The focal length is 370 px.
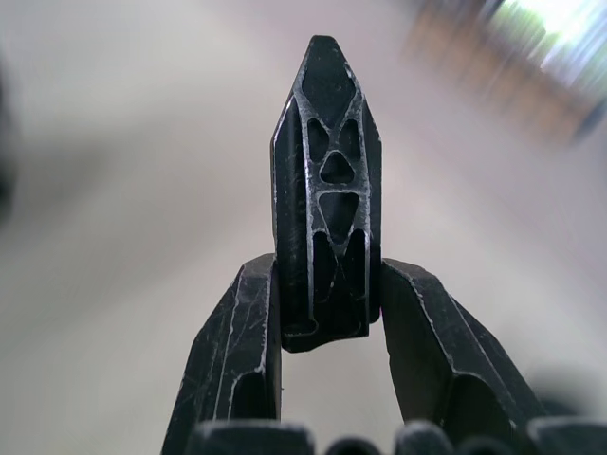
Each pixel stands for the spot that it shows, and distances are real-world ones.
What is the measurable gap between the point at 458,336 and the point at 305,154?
49 millimetres

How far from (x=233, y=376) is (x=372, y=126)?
6.3cm

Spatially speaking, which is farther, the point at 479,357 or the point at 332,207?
the point at 332,207

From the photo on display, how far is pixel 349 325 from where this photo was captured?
0.286 ft

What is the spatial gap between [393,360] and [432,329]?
0.062 feet

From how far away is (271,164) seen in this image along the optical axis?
0.298 ft

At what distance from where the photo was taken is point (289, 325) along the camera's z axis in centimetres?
8.6

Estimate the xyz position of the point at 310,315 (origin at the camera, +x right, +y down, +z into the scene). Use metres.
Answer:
(0.001, 0.021, 0.086)

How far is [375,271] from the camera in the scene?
87mm

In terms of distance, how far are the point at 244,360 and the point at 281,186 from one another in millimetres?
41

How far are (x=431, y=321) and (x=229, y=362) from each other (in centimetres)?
3.6

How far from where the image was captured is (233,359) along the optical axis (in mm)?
61

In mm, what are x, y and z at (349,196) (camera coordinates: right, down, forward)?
(10, -7, 86)

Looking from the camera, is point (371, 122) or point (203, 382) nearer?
point (203, 382)

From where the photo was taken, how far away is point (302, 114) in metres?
0.087

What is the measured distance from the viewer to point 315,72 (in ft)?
0.291

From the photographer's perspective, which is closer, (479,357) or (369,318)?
(479,357)

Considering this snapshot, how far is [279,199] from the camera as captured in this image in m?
0.086

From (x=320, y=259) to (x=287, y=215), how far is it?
0.041 ft

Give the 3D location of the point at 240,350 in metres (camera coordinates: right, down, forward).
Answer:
(-0.011, 0.021, 0.062)

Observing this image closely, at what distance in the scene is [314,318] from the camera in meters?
0.086
